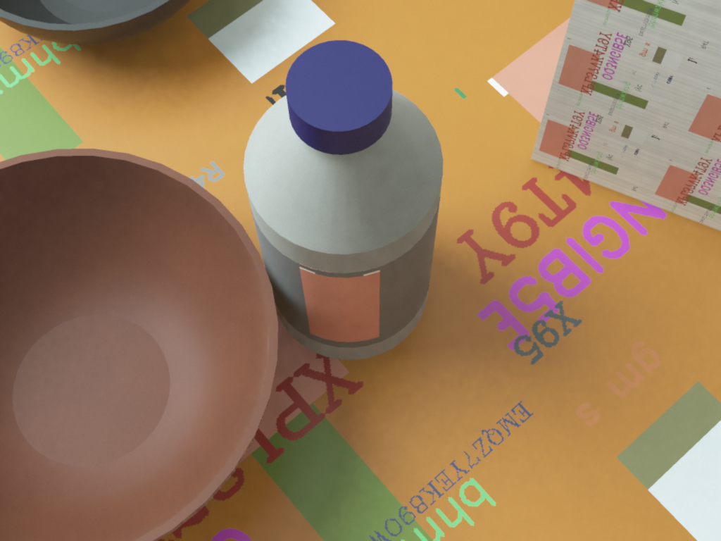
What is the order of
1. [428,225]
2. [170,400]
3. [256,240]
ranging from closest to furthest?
[428,225] < [170,400] < [256,240]

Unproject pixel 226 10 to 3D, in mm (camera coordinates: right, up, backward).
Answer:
(-61, 119, -487)

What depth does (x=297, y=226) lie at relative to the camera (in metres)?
0.323

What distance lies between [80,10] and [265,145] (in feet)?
0.660

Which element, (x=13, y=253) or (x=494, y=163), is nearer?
(x=13, y=253)

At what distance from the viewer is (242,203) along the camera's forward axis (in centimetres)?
44.8

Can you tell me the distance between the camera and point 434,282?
1.419ft

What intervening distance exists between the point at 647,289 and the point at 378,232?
15.5 centimetres

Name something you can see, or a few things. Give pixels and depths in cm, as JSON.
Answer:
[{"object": "bottle", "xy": [345, 202], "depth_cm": 31.5}]

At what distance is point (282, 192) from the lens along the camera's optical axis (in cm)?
32.1

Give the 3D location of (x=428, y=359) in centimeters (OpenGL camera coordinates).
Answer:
(2.7, -3.5, -42.0)

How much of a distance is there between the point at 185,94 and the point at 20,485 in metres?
0.181

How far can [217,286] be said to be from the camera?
1.340 ft

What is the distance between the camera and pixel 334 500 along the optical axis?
0.398 metres

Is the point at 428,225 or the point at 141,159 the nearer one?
the point at 428,225

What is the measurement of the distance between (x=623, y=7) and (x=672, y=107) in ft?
0.168

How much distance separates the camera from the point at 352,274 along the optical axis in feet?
1.116

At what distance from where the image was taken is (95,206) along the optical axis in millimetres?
414
